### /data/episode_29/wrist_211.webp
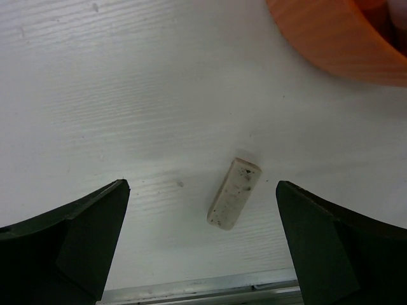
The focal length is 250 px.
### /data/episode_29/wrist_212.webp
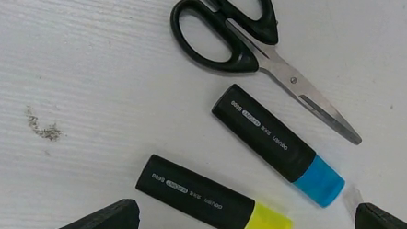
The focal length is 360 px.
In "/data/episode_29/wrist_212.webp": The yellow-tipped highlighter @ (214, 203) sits 22.6 cm from the camera.
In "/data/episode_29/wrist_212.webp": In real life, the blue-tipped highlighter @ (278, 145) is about 10.6 cm long.
